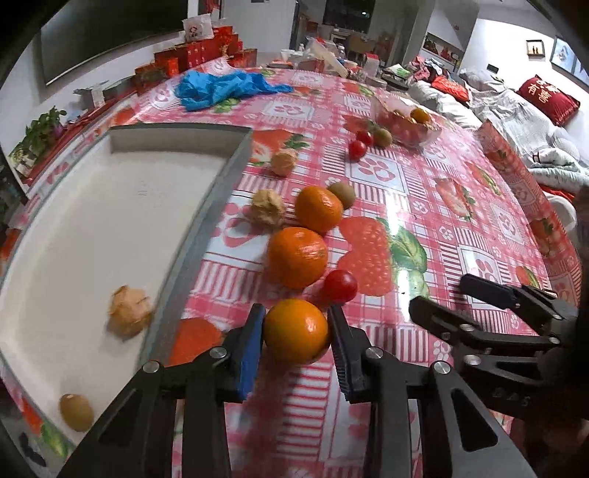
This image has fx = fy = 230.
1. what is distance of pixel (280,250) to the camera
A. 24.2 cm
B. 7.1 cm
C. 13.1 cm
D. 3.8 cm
C
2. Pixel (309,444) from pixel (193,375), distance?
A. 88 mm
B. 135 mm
A
